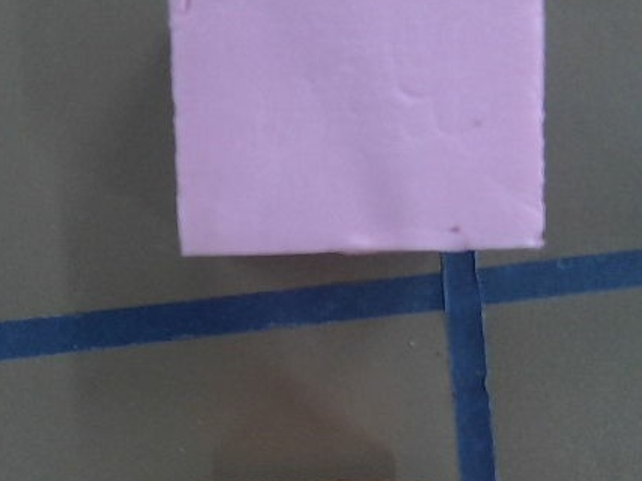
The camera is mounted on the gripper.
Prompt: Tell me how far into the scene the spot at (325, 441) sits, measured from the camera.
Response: 180 mm.

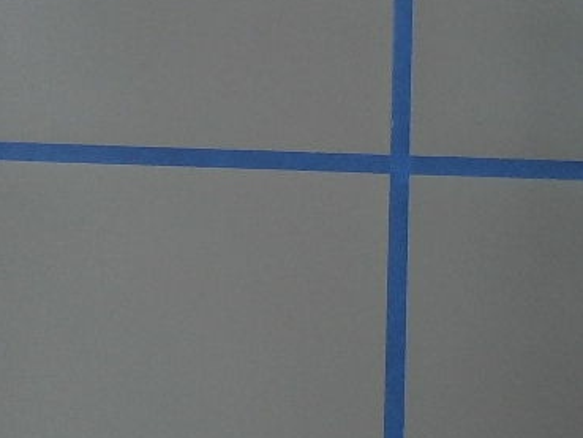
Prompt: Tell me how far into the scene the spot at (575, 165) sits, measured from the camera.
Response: 383 mm.

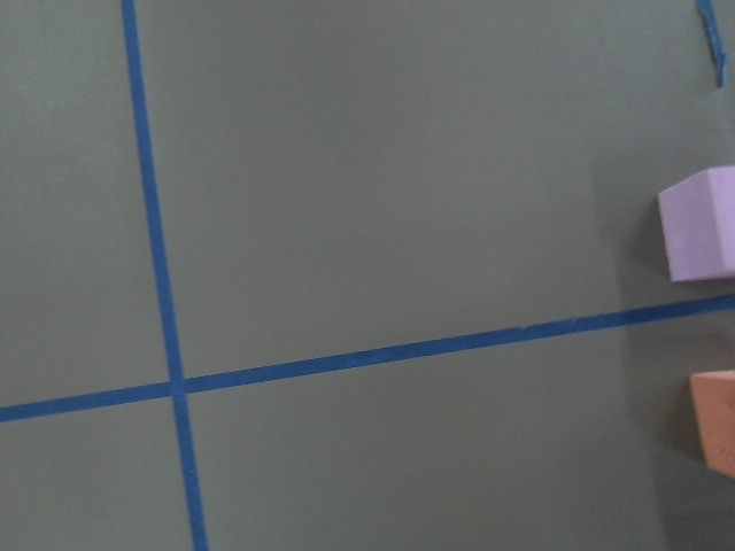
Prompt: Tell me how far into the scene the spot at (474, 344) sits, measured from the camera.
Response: 355 mm.

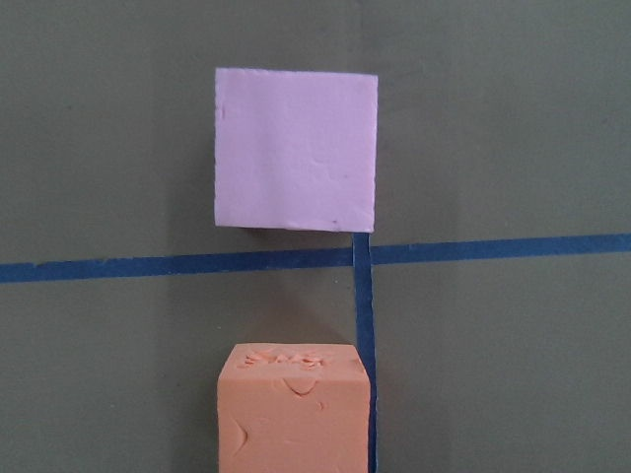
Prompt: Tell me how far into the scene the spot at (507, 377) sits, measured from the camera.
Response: 247 mm.

